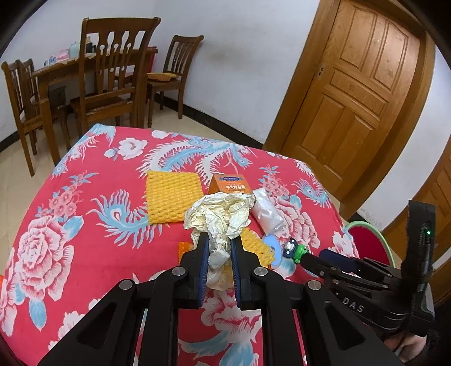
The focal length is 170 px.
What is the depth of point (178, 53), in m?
1.290
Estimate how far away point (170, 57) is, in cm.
134.7
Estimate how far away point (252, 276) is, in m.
0.072
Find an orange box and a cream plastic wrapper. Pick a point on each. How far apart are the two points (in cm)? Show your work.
Orange box: at (224, 183), depth ≈ 21.5 cm
Cream plastic wrapper: at (221, 214), depth ≈ 12.6 cm
Difference across the image ≈ 2.7 cm
Depth difference = 21.5 − 12.6 = 8.9 cm
Distance = √(difference across the image² + depth difference²) = √(2.7² + 8.9²) = 9.3 cm
